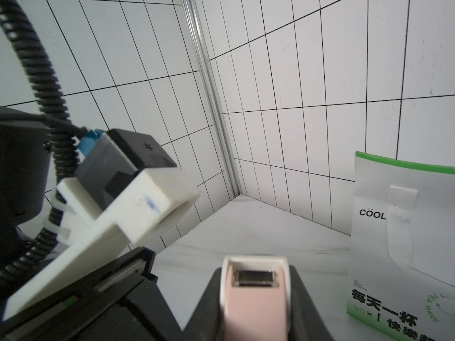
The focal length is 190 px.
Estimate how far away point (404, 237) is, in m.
0.247
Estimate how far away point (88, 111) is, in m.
0.462
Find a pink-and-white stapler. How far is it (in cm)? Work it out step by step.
Position in the image: (254, 295)
Endpoints: (219, 298), (291, 298)
Size in pixels = 291 - 219 = 72 px
Actual size ≈ 2.9 cm
Depth = focal length · actual size / size in pixels = 190 · 2.9 / 72 = 7.7 cm
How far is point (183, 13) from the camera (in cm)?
58.8
